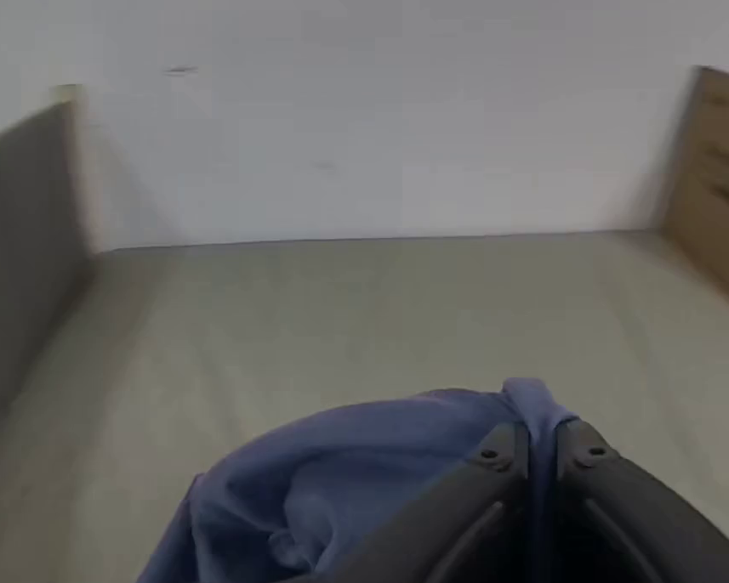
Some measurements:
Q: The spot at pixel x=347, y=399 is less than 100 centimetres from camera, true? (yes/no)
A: yes
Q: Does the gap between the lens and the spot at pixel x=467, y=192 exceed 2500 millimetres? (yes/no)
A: no
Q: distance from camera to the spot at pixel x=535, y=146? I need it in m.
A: about 1.060 metres
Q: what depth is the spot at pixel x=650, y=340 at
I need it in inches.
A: about 31.3 inches
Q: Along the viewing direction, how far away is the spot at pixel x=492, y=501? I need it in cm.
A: about 7.9 centimetres
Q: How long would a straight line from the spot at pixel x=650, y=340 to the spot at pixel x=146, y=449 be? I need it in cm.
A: about 86.8 centimetres
